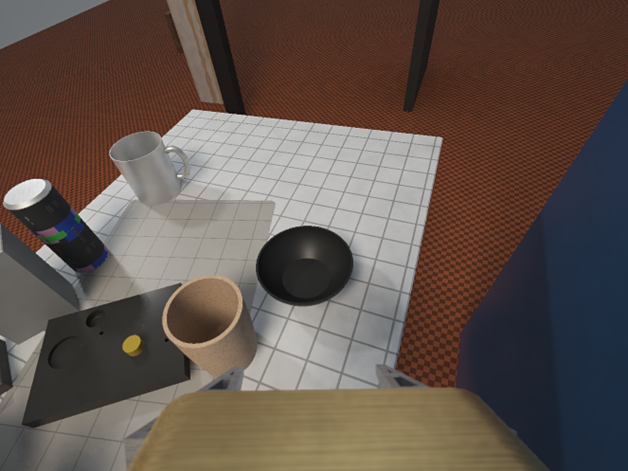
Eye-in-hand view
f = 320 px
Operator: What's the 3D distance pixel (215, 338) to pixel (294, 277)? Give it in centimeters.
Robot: 15.7 centimetres
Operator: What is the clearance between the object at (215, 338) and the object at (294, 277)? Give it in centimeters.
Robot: 3.1 centimetres
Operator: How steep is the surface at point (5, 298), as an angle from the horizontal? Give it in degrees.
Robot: 90 degrees
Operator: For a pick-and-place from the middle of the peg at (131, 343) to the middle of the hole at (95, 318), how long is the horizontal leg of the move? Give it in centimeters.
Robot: 7.5 centimetres
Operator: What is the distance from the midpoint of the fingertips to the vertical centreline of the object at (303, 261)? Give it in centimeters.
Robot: 18.0 centimetres
